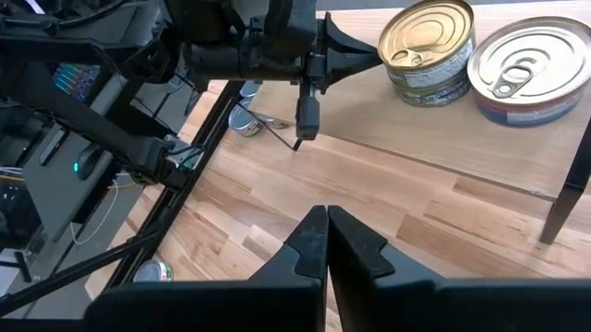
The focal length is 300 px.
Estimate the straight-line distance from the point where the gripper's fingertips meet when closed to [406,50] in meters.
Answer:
0.228

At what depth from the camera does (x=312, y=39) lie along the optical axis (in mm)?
271

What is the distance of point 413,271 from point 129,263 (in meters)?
0.776

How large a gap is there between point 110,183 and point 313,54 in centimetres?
87.5

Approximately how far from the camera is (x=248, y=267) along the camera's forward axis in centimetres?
52.7

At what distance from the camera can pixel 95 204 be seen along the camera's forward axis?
0.897m

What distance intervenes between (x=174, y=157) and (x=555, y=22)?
0.719m

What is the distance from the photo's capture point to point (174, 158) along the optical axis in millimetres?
732

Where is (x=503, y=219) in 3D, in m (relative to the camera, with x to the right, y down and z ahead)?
(0.248, 0.066, 0.363)

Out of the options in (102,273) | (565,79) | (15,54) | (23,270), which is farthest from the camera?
(23,270)

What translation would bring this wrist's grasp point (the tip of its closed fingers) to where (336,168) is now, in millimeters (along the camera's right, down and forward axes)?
(51, -14, 410)

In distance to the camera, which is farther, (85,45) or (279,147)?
(279,147)

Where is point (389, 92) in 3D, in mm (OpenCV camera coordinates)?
(102, -85, 347)

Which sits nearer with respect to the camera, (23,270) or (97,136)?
(97,136)

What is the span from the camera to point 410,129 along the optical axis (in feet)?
1.033

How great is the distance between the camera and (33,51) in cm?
32.8

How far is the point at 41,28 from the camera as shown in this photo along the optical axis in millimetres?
317

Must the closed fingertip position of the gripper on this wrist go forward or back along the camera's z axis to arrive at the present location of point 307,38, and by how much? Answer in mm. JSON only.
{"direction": "forward", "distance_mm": 158}

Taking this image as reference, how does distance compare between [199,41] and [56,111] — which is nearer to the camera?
[199,41]

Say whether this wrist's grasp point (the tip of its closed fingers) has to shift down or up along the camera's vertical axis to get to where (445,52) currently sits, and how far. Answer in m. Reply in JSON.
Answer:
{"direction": "up", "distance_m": 0.117}

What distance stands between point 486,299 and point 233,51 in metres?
0.304

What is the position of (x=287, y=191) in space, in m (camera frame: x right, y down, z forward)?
(-0.025, 0.047, 0.554)

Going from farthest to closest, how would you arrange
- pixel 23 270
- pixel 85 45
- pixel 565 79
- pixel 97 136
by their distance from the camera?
1. pixel 23 270
2. pixel 97 136
3. pixel 85 45
4. pixel 565 79

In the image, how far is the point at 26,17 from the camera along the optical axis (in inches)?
12.82

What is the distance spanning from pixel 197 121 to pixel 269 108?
0.436 meters

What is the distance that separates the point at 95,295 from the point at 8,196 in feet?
8.614

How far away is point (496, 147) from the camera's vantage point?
26.4 cm
